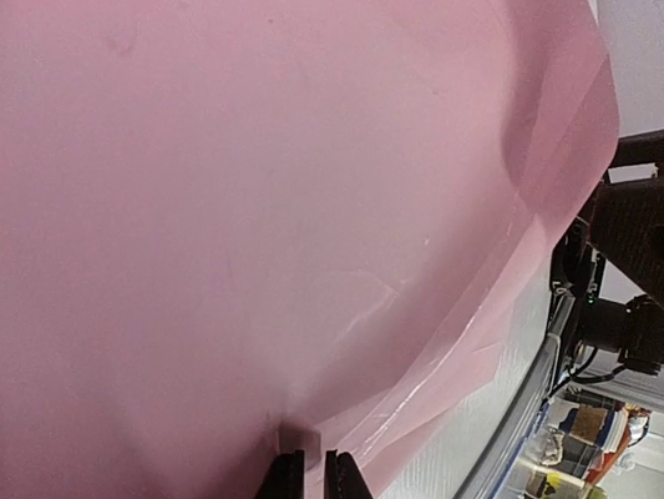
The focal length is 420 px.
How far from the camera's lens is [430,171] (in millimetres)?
115

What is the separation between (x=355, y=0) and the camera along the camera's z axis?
0.262 ft

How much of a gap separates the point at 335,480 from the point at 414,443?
98mm

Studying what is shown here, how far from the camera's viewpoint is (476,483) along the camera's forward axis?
0.271 m

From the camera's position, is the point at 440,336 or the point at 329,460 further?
the point at 440,336

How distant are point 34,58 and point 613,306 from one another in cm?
55.2

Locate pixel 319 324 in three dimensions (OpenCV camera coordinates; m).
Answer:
(-0.003, 0.017, 0.092)

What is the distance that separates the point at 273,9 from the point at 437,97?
6.0cm

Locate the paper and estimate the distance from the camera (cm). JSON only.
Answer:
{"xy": [244, 210], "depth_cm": 7.2}

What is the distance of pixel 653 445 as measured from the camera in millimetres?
3648

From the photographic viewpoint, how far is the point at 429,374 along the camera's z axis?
14.1 cm

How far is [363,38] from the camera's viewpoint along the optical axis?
0.277 feet

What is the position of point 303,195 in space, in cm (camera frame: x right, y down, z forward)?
(-0.6, -1.0, 8.1)

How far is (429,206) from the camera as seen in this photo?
0.118 meters

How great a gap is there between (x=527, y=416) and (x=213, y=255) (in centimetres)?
38.0

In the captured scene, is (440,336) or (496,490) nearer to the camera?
(440,336)

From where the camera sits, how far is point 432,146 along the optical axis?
0.113 m

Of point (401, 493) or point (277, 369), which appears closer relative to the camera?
point (277, 369)
